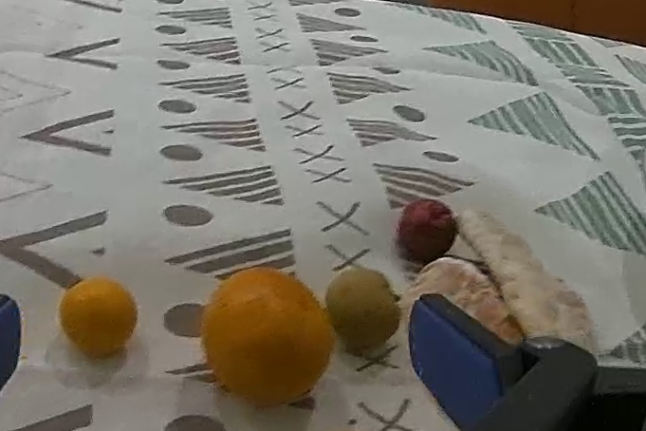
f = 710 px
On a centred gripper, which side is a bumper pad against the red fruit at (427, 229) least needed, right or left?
left
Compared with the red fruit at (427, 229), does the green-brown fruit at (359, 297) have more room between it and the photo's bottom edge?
no
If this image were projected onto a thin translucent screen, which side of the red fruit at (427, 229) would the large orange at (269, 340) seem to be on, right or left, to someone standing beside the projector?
left
